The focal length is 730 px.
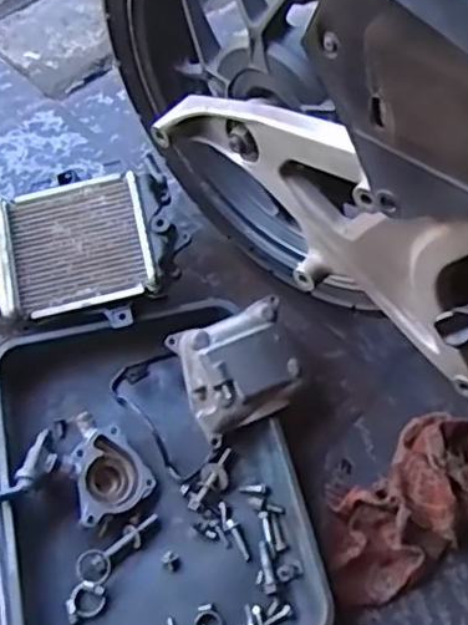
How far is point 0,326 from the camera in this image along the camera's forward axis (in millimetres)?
830

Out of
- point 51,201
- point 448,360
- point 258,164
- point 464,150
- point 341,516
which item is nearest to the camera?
point 464,150

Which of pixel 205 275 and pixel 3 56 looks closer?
pixel 205 275

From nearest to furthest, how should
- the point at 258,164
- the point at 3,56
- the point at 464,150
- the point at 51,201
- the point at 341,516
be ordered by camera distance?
the point at 464,150
the point at 258,164
the point at 341,516
the point at 51,201
the point at 3,56

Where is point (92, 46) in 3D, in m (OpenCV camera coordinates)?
(-0.207, -0.390, 1.058)

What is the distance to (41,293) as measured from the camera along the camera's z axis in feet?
2.52

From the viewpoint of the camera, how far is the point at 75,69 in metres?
1.03

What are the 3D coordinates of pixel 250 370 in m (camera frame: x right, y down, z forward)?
(0.016, 0.056, 0.712)

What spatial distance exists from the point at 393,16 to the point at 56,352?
0.51 metres

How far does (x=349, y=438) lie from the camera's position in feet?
2.53

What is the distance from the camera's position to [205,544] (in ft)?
2.32

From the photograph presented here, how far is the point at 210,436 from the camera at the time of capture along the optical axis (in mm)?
746

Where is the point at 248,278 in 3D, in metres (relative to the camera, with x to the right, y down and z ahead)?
(0.017, -0.040, 0.854)

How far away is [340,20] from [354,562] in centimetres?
49.8

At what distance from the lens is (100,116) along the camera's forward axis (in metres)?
0.98

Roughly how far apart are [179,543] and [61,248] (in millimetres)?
330

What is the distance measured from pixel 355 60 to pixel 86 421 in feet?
1.48

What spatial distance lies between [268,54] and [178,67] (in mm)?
179

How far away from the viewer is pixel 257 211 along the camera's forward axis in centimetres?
81.4

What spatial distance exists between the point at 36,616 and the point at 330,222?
44.1 cm

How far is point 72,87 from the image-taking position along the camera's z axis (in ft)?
3.31

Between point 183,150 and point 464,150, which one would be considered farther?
point 183,150

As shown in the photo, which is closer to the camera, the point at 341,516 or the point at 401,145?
the point at 401,145
